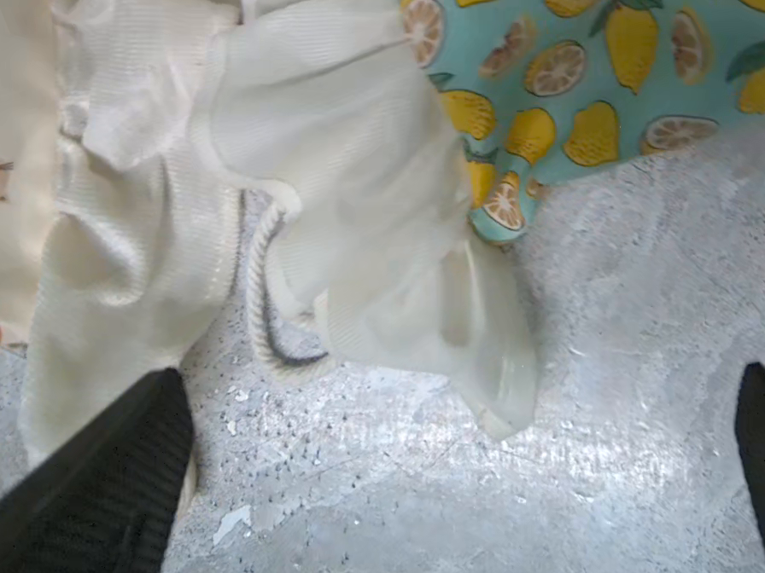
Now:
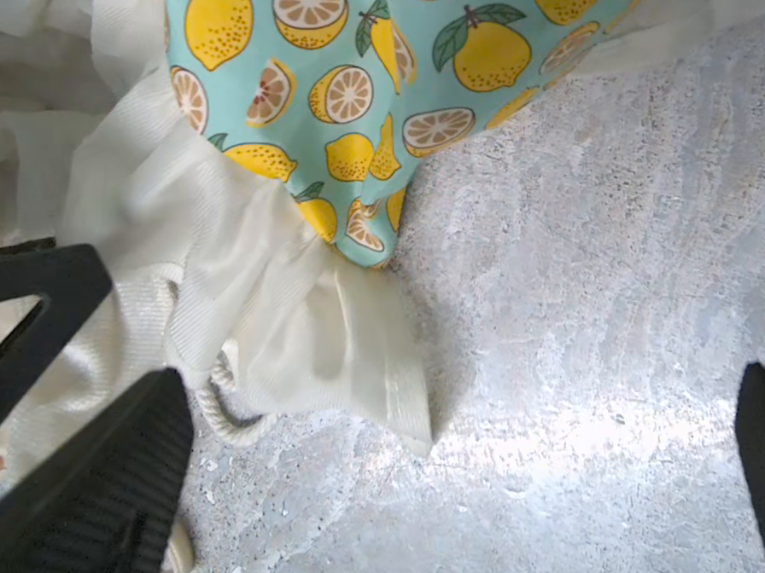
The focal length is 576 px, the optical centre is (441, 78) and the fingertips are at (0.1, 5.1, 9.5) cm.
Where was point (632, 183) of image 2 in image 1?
out of view
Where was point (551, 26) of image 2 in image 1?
out of view
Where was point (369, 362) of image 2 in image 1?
[495, 338]
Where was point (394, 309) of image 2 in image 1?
[508, 289]
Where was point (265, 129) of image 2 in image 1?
[489, 82]
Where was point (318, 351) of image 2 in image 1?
[447, 314]
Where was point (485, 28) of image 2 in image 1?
out of view
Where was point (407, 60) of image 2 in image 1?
[696, 62]
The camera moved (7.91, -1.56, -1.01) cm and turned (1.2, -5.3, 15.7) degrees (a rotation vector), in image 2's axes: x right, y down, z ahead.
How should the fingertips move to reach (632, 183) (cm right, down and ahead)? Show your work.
Match in image 1: out of view, so can't triangulate
Estimated depth ~ 19.5 cm
Right of the camera ~ 6.5 cm
Down from the camera ~ 3.3 cm
Offset = (right, down, depth) - fingertips = (6.5, 3.3, 19.5) - (0.1, 5.1, 9.5) = (6.4, -1.8, 10.0) cm
If I closed now, would that point be between the fingertips? no
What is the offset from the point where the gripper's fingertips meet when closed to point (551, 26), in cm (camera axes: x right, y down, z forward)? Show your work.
Match in image 1: out of view, so can't triangulate
Estimated depth ~ 15.2 cm
Right of the camera = (x - centre x) * depth / focal length = (551 - 441) * 15.2 / 576 = 2.9 cm
Down from the camera = (y - centre y) * depth / focal length = (26 - 78) * 15.2 / 576 = -1.4 cm
Offset = (right, down, depth) - fingertips = (2.9, -1.4, 15.2) - (0.1, 5.1, 9.5) = (2.8, -6.5, 5.7) cm
If I closed now, would that point be between the fingertips? no
